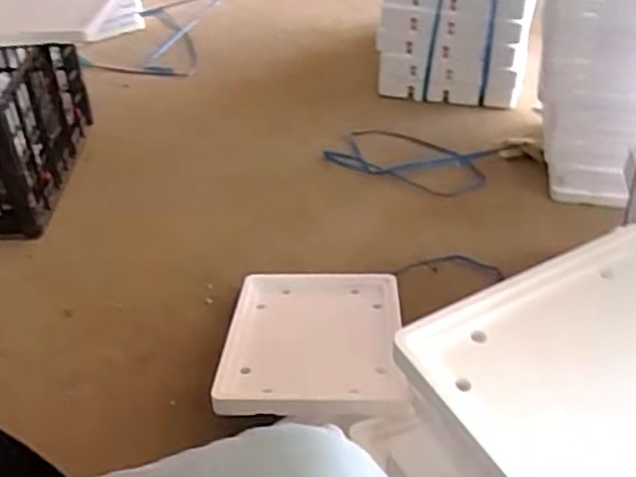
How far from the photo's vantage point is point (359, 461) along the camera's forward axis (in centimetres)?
45.9

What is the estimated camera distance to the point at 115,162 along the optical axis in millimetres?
1613

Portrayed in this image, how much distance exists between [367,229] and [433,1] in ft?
1.927

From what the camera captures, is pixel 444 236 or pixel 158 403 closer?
pixel 158 403

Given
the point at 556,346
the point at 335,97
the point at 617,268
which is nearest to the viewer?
the point at 556,346

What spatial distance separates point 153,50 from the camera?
2.022 meters

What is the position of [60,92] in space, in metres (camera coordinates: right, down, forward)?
(-0.585, -0.331, 1.569)

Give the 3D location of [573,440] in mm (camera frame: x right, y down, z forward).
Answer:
(220, 174, 594)

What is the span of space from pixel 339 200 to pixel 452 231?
9.67 inches

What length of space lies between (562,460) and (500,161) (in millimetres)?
1005

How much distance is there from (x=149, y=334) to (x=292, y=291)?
250 millimetres

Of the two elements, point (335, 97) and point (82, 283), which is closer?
point (82, 283)

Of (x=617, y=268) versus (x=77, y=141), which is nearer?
(x=617, y=268)

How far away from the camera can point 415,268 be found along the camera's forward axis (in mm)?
1265

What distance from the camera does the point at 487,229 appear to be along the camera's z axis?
4.468 feet

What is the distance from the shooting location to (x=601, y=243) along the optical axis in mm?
759

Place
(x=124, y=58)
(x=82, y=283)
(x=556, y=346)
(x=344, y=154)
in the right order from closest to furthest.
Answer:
(x=556, y=346) → (x=82, y=283) → (x=344, y=154) → (x=124, y=58)

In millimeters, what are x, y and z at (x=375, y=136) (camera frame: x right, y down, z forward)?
(133, -237, 1607)

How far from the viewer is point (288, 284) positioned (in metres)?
1.197

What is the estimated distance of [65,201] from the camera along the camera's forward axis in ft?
4.786

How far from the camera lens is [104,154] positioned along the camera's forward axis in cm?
162.3

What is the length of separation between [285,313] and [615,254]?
21.85 inches

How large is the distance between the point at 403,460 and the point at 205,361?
0.389 meters
